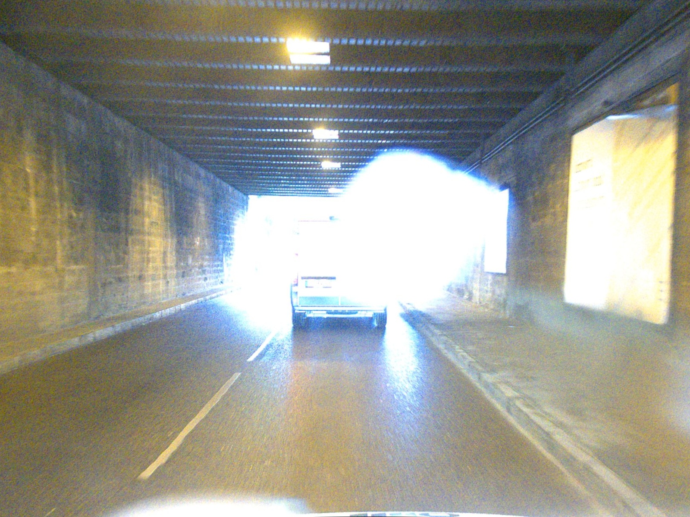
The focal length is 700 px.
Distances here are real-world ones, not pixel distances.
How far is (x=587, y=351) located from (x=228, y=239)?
71.7ft

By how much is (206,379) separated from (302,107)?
9.21 metres

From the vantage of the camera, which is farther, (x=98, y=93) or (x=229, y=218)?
(x=229, y=218)

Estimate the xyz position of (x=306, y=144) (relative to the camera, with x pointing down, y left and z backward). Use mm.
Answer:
(-3269, 1136, -20888)

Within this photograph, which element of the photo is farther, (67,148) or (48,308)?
(67,148)

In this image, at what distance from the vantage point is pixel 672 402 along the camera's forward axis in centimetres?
620

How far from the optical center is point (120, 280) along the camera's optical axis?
15.6m

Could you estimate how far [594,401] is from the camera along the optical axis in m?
6.39

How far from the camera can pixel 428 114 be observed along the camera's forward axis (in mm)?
16382

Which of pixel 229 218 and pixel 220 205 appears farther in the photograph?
pixel 229 218

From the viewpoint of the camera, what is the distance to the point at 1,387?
26.9 ft

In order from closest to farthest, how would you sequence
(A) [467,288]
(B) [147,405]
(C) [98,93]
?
(B) [147,405] < (C) [98,93] < (A) [467,288]

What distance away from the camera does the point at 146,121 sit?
17.9 m

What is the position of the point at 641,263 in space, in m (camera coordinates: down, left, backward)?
(0.05, -3.58, -8.29)

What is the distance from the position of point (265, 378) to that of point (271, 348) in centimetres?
273

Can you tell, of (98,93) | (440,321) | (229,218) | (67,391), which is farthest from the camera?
(229,218)

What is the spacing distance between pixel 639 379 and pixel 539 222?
604 centimetres

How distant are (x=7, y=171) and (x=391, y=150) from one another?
1368cm

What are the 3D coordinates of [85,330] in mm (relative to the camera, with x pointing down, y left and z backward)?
(1197, 4496, -12251)

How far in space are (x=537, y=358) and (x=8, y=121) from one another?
8.29 meters

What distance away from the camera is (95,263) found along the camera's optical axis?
1412 centimetres

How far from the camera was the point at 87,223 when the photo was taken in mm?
13676

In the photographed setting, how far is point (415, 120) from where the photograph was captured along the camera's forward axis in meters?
17.8
